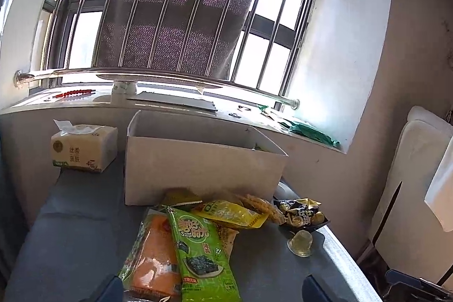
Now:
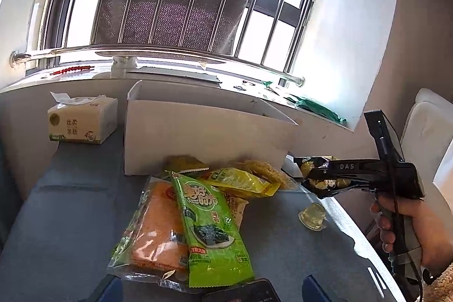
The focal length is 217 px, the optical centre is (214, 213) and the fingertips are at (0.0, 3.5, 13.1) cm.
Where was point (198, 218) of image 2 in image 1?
[190, 250]
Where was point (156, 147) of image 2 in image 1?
[154, 180]
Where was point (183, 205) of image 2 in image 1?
[177, 238]
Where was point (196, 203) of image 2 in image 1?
[189, 236]
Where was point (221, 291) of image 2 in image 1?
out of view
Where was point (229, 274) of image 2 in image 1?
[218, 300]
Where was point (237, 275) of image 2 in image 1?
[225, 301]
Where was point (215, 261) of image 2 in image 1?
[204, 289]
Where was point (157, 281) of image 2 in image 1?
out of view
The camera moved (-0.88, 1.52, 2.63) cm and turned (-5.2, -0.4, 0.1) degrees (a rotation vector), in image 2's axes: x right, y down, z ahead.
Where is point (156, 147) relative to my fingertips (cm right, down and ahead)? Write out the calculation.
Same point in image 1: (154, 180)
Lens distortion: too large to triangulate
Depth ≈ 29.8 cm
Right of the camera ≈ -8.4 cm
Down from the camera ≈ -9.5 cm
From the fingertips = (right, down, depth) - fingertips = (-8.4, -9.5, 29.8) - (0.0, 3.5, 13.1) = (-8.4, -13.0, 16.7) cm
Between the fingers? no
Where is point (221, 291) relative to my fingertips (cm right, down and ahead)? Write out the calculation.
Same point in image 1: out of view, so can't triangulate
Depth ≈ 19.3 cm
Right of the camera ≈ 0.6 cm
Down from the camera ≈ 7.2 cm
From the fingertips = (right, down, depth) - fingertips = (0.6, 7.2, 19.3) - (0.0, 3.5, 13.1) = (0.6, 3.7, 6.2) cm
Between the fingers? no
